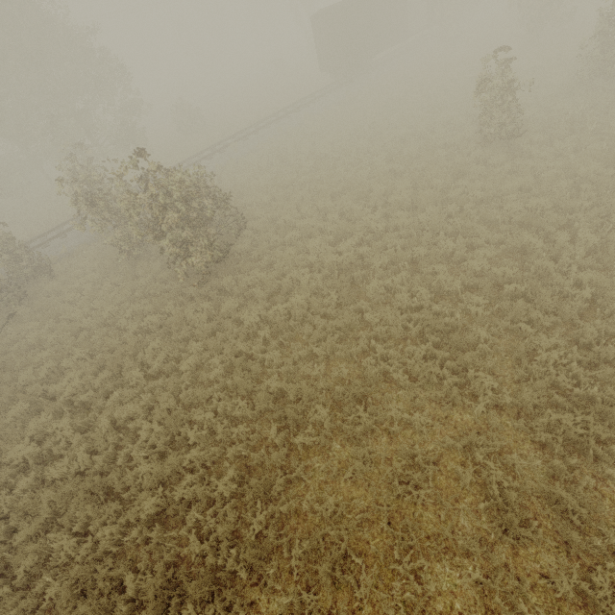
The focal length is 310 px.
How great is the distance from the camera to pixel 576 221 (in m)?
9.38

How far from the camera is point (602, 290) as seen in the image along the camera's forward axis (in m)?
7.42

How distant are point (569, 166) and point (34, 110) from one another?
33.2m

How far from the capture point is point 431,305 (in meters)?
8.53

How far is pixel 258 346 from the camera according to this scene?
8.91m

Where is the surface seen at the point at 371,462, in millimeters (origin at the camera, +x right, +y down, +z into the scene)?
(1328, 3225, 6391)

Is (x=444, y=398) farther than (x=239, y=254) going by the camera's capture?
No

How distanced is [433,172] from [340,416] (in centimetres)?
1096

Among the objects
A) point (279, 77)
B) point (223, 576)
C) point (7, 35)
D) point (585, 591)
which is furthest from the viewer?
point (279, 77)

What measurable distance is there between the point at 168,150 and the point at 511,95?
26.4 metres

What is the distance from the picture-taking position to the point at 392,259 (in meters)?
10.2

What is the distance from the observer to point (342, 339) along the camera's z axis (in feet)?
28.7

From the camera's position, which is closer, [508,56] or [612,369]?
[612,369]

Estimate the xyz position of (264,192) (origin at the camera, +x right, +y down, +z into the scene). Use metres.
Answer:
(-2.20, -5.90, 15.79)

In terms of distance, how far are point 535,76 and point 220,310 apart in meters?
20.6

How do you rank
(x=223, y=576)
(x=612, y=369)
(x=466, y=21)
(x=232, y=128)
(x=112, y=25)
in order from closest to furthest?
(x=223, y=576), (x=612, y=369), (x=232, y=128), (x=466, y=21), (x=112, y=25)

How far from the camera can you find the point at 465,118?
16297 mm

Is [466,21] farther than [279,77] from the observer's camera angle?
No

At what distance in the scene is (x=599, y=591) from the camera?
14.1 ft

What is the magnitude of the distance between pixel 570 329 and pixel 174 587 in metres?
10.0

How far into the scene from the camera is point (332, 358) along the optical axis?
8.34 m

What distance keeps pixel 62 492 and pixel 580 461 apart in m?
10.8

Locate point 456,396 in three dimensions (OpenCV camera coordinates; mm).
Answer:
(3233, 1923, 6652)
